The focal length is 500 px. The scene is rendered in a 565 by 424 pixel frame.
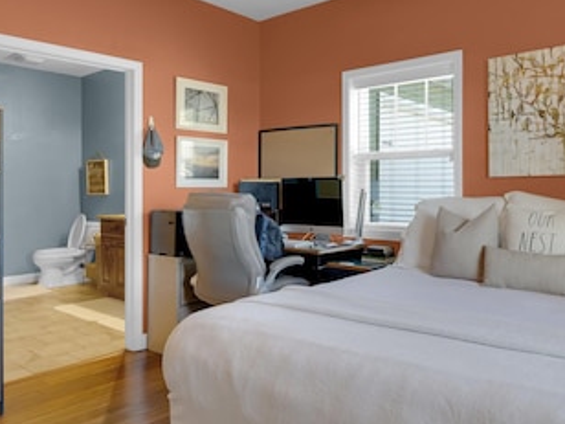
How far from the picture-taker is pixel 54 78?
6.41 metres

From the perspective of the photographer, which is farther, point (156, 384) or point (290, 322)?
point (156, 384)

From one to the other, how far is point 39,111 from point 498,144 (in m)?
5.44

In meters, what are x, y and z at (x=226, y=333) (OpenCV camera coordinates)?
(-0.19, 0.42, 1.82)

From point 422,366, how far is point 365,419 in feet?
0.67

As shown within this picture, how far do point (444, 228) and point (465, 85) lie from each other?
120 cm

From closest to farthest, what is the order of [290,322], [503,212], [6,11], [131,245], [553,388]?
[553,388]
[290,322]
[503,212]
[6,11]
[131,245]

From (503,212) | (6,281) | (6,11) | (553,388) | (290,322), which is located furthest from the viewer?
(6,281)

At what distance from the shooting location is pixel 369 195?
3992 mm

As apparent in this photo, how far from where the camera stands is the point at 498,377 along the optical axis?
1.22 meters

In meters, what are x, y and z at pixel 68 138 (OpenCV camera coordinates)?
(-2.69, -0.96, 6.61)

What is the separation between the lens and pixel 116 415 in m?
2.76

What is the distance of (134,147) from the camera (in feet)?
12.6

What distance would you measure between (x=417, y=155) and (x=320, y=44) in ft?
4.33

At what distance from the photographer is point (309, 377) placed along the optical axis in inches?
58.9

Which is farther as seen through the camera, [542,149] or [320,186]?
[320,186]

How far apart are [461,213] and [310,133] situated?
178 centimetres

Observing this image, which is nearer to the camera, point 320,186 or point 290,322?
point 290,322

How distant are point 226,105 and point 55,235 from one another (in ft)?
11.1

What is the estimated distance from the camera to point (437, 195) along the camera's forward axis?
3562 mm

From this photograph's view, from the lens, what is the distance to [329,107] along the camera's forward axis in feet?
13.5

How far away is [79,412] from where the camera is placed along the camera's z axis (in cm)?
282

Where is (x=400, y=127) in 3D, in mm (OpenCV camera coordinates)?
(939, -665, 3761)
